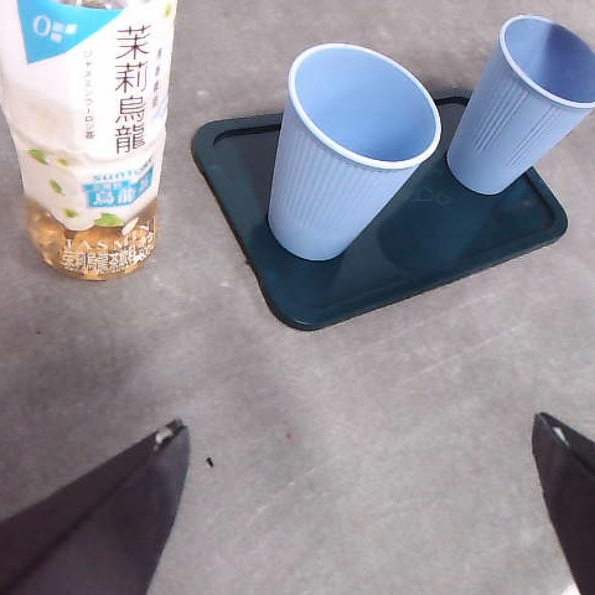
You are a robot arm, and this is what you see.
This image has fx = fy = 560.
Are you pointing at the tray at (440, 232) closely enough that the miss is under 0.034 m? (Y/N)
N
Are you pointing at the bottle at (82, 65) closely enough that the miss is under 0.05 m? (Y/N)
N
What's the approach distance from the fingertips to the bottle at (82, 65)? (in m) Number only.
0.100
